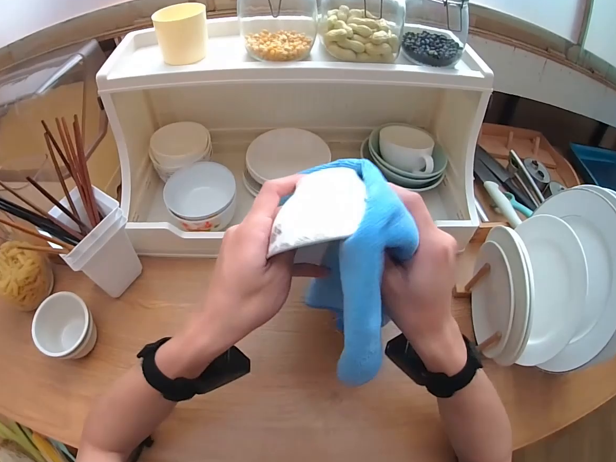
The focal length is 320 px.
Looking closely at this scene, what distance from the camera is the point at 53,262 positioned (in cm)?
43.4

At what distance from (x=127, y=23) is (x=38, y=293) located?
51.3 cm

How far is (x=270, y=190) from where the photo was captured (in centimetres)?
24.9

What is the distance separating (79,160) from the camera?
13.46 inches

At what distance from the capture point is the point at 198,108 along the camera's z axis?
56.7 cm

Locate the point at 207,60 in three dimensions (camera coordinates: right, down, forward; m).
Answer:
(-0.132, -0.242, 0.394)

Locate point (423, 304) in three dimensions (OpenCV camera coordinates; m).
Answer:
(0.093, 0.057, 0.241)

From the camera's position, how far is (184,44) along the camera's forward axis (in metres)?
0.362

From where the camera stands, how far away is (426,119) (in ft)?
2.006

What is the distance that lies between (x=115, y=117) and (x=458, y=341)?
1.679 feet

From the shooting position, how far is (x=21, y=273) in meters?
0.344

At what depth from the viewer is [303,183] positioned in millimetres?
248

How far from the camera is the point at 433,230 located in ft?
0.787

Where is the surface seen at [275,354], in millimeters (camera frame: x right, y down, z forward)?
(-39, 165, 411)

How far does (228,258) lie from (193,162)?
0.333 metres

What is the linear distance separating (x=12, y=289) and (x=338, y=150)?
2.098 ft

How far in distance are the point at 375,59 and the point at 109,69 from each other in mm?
367
